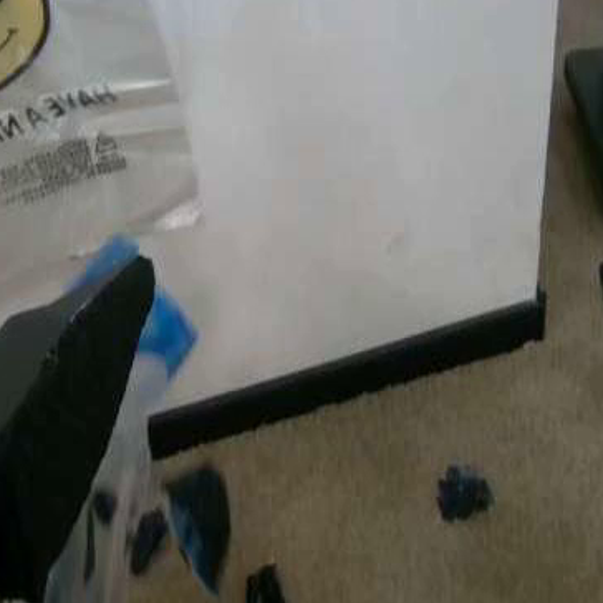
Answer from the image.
Query: 8 centimeters of clearance, enough for the small dark scrap at (466, 494)? Reply YES or NO.
Result: YES
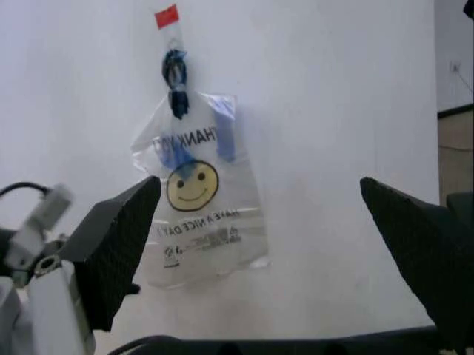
Query: 30 centimeters of clearance, enough for the yellow smiley? Reply YES or NO.
Result: YES
